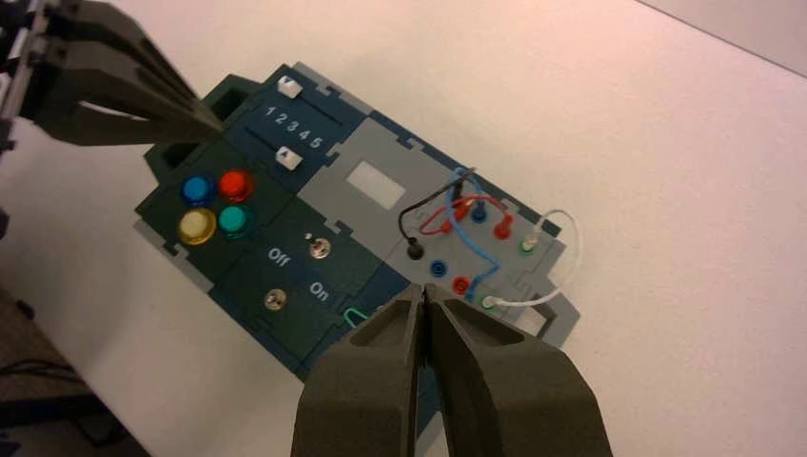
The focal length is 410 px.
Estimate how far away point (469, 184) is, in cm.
34.4
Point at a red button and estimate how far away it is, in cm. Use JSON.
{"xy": [236, 180], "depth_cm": 34.8}
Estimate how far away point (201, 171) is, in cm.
36.3
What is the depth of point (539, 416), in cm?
6.9
